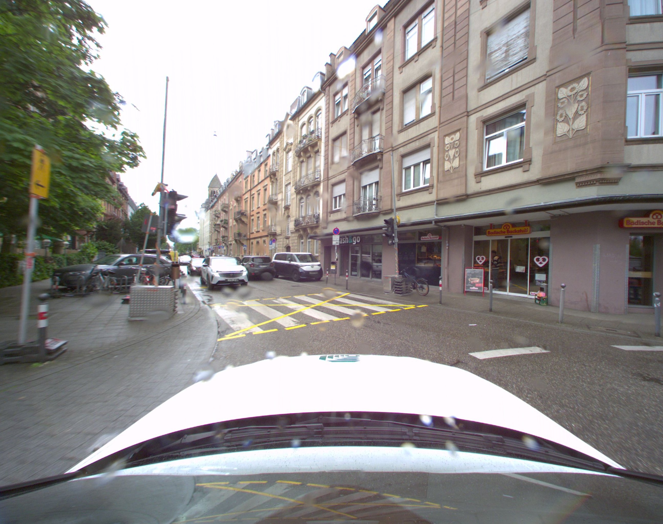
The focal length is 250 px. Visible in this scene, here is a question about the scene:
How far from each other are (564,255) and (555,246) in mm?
377

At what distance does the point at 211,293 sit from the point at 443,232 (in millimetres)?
11045

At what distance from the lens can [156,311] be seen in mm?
5975

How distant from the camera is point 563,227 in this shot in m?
7.94

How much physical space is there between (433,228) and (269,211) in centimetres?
2374

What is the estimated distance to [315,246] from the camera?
874 inches

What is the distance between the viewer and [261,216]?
111ft

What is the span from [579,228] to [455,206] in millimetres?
4337

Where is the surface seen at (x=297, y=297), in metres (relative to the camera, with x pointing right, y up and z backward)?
(-1.51, -1.44, -9.81)

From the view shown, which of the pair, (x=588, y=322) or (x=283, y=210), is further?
(x=283, y=210)

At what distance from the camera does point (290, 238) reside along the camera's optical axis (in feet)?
85.6

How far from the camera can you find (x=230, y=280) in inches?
474

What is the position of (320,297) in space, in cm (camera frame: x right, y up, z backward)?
(-60, -144, -977)

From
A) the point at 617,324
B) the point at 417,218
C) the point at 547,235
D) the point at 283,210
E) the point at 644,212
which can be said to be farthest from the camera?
the point at 283,210

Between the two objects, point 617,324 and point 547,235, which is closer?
point 617,324

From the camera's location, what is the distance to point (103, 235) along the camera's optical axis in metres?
34.5

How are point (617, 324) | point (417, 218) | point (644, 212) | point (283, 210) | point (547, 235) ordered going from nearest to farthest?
point (617, 324) < point (644, 212) < point (547, 235) < point (417, 218) < point (283, 210)

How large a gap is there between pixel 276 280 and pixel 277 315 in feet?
34.1

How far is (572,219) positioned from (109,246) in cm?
4469

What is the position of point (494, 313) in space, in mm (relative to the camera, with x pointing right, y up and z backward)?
(4517, -1499, -7093)

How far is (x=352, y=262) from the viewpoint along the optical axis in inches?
792

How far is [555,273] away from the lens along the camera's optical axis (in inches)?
319
